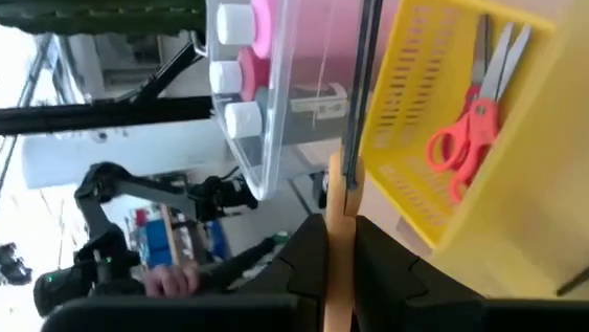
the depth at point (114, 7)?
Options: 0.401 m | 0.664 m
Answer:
0.401 m
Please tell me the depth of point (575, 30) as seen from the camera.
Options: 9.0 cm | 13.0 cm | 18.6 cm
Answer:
18.6 cm
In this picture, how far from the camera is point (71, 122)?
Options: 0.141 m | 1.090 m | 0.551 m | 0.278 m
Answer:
0.551 m
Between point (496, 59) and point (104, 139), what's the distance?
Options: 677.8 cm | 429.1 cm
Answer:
429.1 cm
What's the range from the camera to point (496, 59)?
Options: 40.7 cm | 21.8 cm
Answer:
21.8 cm
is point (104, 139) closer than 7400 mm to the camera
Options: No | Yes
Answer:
Yes
